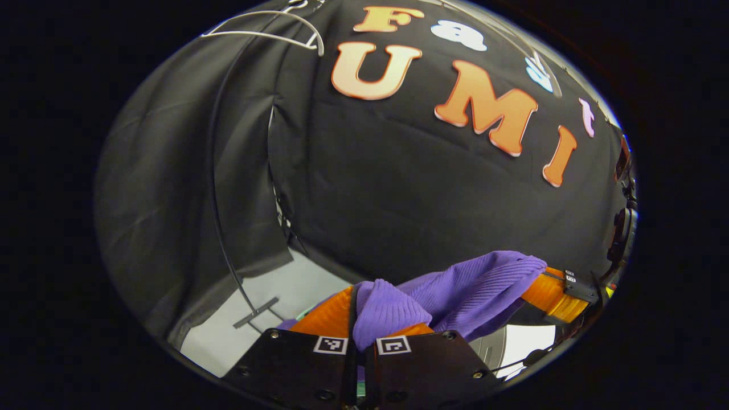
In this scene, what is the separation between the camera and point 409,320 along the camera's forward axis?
84mm

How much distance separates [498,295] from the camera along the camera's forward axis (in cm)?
10.1

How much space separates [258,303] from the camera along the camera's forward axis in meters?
0.64

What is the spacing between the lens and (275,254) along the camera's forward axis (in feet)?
2.70

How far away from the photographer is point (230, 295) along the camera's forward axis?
62.2cm

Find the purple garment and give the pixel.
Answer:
(455,290)

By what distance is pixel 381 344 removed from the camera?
0.06 m

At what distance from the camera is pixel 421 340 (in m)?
0.06

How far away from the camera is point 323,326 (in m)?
0.08
